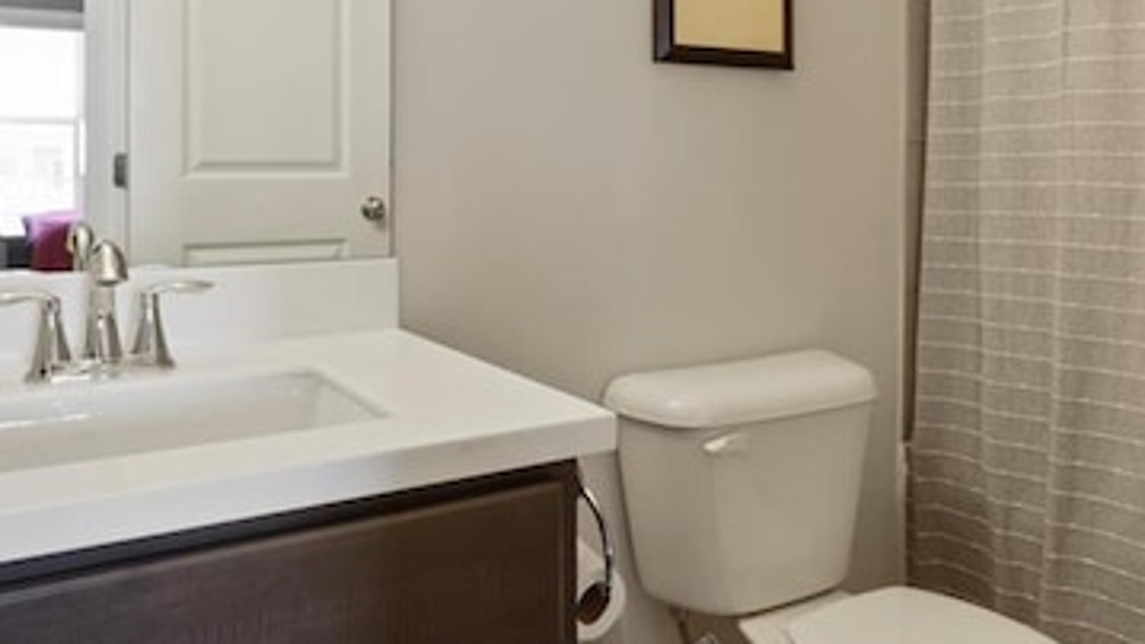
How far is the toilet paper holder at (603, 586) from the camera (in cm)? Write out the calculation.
Edge pixels: (583, 479), (582, 625)
Physical size ≈ 18.2 cm
Apparent size = sqrt((583 - 582)^2 + (625 - 479)^2) = 146 px
Focal length ≈ 990 px
Depth = focal length * physical size / apparent size = 990 * 18.2 / 146 = 123.4 cm
